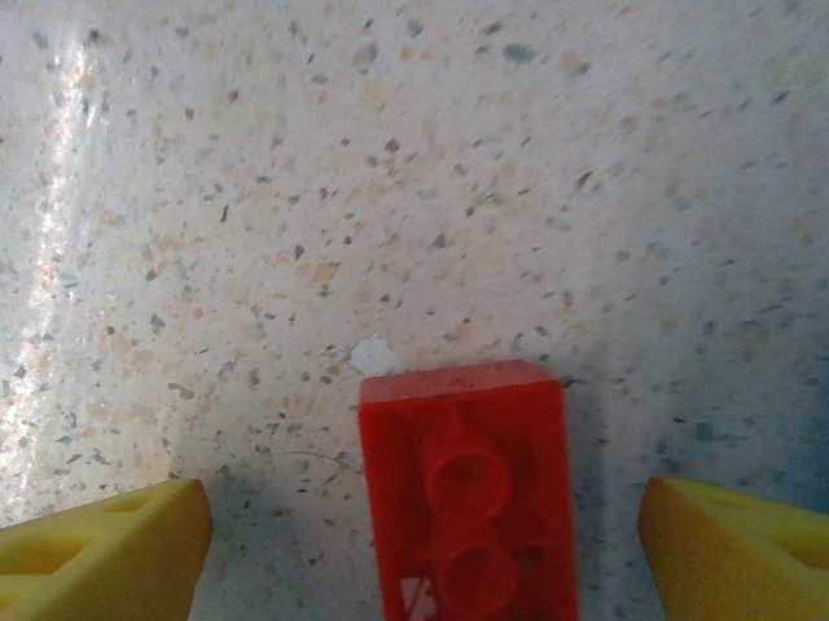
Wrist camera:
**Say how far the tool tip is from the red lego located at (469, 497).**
16 millimetres

